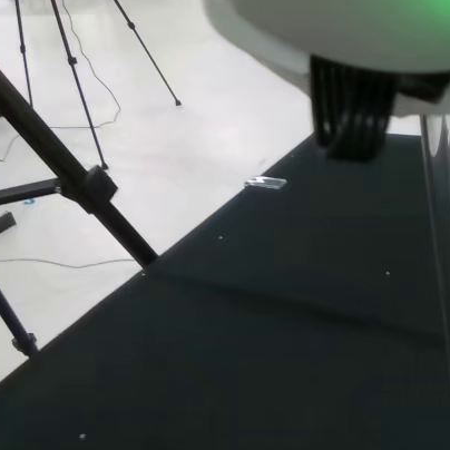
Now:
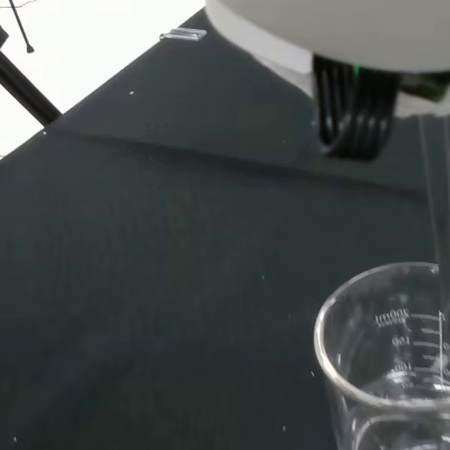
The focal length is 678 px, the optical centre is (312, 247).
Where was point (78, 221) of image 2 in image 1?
[174, 362]
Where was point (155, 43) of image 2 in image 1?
[240, 191]
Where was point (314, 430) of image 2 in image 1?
out of view
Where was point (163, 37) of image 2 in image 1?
[247, 184]
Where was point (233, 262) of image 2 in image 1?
[317, 410]
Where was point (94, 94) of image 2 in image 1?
[186, 238]
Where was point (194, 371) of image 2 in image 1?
out of view
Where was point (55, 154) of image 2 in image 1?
[152, 295]
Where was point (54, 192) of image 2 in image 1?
[152, 333]
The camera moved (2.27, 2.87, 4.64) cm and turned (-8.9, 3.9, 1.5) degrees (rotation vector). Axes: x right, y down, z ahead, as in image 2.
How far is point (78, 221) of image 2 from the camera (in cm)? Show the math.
Same point in image 1: (174, 362)
Lens distortion: small
Corrected for the turn = (174, 362) rotated by (8.9, -3.9, -1.5) degrees = (129, 261)
Disparity in x = 129 - 78 = 51 px
Pixels from centre = 129 - 312 = -183 px
Depth = (focal length * move right - pixels from centre * move ahead) / disparity = (678 * 2.27 - (-183) * 4.64) / 51 = (1539.06 - (-849.12)) / 51 = 2388.18 / 51 = 46.8 cm
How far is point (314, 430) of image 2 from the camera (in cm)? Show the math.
Same point in image 1: out of view, so can't triangulate
Depth by eye: about 32.1 cm
